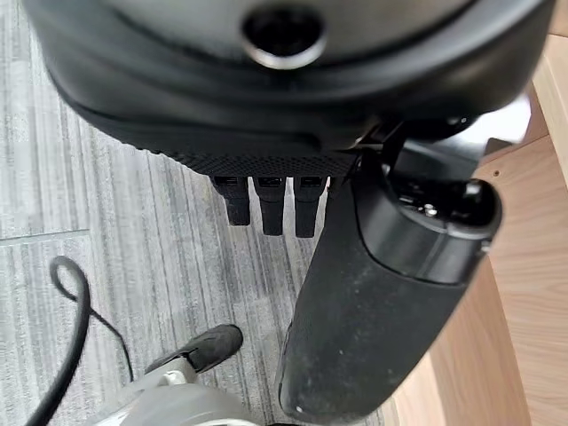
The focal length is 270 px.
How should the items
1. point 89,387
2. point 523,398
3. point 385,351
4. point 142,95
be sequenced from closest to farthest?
point 142,95
point 385,351
point 89,387
point 523,398

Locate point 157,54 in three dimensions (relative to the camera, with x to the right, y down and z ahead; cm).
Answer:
(-2.3, -2.7, 4.4)

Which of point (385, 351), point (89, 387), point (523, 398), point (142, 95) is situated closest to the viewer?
point (142, 95)

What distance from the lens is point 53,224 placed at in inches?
19.56

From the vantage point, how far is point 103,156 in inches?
21.04

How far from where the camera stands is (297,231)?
0.564ft

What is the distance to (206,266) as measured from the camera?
0.546 metres

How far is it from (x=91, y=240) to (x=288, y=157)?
58.1 cm

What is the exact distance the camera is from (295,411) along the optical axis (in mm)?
98

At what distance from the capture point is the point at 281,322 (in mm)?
564

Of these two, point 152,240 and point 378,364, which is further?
point 152,240

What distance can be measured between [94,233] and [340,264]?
59.0 centimetres

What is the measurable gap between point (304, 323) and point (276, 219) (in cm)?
11.0

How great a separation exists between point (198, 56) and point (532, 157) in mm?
641

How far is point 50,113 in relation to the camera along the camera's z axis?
20.66 inches

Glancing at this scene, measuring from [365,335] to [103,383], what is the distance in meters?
0.596

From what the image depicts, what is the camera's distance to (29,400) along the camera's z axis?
44.5 cm

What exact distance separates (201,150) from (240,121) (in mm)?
18

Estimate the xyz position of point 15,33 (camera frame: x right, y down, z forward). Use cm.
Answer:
(-57.9, -39.1, 53.2)

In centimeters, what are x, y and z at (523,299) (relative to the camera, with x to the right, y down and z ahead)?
(48.4, 16.3, 57.6)

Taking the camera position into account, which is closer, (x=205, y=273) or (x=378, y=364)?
(x=378, y=364)

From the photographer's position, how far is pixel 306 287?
87 mm
